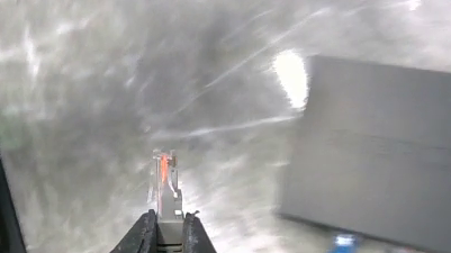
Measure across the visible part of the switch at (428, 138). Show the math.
True size ≈ 9.8 cm
Opposite edges: (404, 244), (443, 73)
Size in the image = √((443 - 404)² + (244 - 73)²) = 175 px
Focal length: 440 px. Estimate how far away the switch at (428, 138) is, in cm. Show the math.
Depth = focal length · true size / size in the image = 440 · 9.8 / 175 = 24.6 cm
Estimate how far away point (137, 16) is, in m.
0.336
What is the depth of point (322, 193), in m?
0.251
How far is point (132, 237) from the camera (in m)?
0.119
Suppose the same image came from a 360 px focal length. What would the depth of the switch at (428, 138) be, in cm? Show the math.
Depth = focal length · true size / size in the image = 360 · 9.8 / 175 = 20.2 cm
